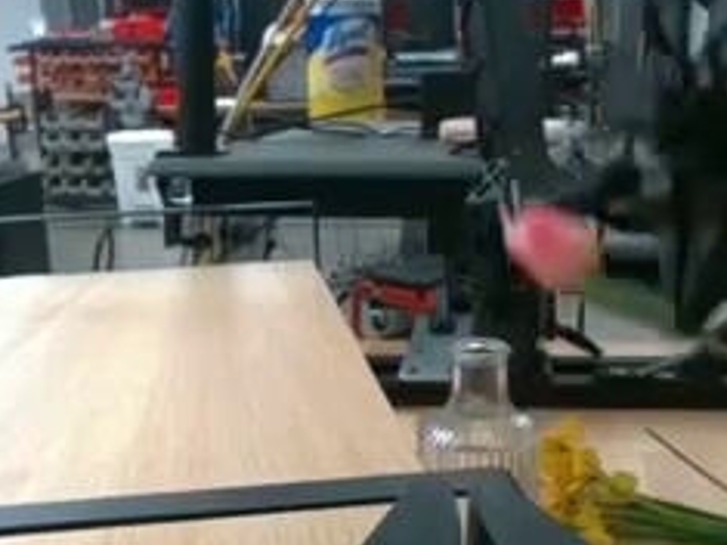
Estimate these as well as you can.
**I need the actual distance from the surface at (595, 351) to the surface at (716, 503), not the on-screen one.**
22.1 centimetres

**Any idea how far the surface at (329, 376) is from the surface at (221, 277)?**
18.6 centimetres

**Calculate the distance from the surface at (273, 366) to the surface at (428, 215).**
78.5 centimetres

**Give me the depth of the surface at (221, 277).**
54.0 centimetres

